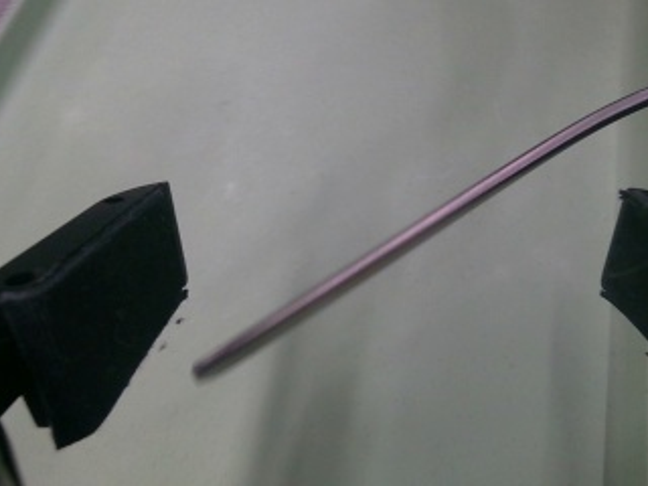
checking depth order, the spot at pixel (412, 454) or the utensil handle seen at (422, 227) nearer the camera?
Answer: Pretty sure it's the spot at pixel (412, 454).
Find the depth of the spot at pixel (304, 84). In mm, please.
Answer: About 188 millimeters.
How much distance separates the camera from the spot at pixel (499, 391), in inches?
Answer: Close to 5.8 inches.
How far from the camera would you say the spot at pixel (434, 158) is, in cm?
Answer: The camera is 17.5 centimeters from the spot at pixel (434, 158).
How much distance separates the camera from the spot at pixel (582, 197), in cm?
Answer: Maybe 16.8 centimeters.
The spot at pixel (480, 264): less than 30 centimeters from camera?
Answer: yes
